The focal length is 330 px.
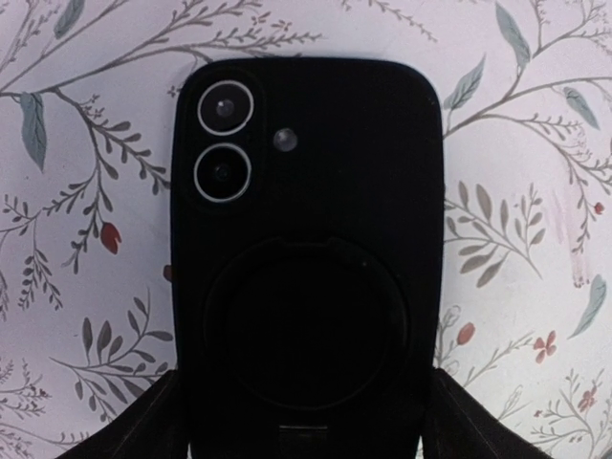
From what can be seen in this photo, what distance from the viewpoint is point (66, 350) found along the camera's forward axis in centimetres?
9.8

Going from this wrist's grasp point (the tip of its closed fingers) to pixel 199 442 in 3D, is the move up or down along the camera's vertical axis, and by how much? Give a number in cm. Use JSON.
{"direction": "down", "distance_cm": 1.8}

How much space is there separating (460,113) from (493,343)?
0.078 metres

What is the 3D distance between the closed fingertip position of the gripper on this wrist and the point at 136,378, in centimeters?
6.0

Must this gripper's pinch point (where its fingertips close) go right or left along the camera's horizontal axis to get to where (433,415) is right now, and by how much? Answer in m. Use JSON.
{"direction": "right", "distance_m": 0.037}

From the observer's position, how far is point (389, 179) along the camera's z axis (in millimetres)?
85

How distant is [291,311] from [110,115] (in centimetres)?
8.9

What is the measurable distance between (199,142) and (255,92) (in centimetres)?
2.1

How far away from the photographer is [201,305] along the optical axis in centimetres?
8.5

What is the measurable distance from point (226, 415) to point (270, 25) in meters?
0.123

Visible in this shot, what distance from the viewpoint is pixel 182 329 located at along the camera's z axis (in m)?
0.086

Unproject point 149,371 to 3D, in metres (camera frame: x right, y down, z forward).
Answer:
(-0.053, 0.051, 0.097)

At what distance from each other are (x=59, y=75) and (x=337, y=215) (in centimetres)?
12.1

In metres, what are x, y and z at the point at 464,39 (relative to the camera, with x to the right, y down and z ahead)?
(0.056, -0.064, 0.091)

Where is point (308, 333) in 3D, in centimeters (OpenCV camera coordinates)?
(0.1, 2.9, 8.4)

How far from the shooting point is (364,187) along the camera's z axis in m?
0.085

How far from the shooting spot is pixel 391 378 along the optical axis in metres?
0.084

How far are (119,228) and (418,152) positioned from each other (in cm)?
9.6

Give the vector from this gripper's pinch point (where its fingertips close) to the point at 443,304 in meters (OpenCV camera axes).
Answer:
(0.043, -0.027, 0.000)

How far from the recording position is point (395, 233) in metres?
0.085

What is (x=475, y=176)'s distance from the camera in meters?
0.093

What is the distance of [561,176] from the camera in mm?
91
